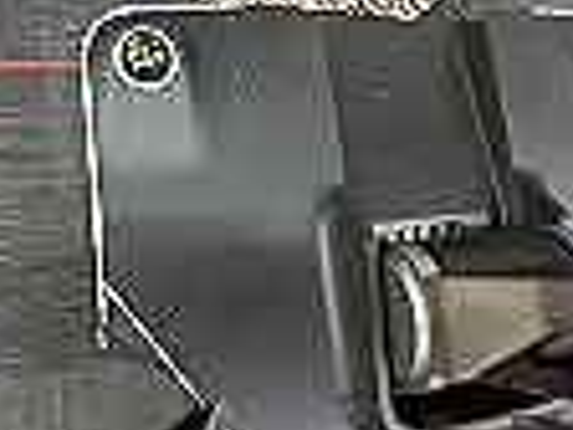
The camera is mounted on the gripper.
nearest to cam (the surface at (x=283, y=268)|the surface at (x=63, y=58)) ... surface at (x=283, y=268)
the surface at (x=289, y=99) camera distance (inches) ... 17.2
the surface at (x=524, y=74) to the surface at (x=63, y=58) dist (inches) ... 23.0
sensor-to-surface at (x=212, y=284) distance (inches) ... 15.3
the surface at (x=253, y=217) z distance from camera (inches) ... 16.0
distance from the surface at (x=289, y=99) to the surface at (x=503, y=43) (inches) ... 10.2
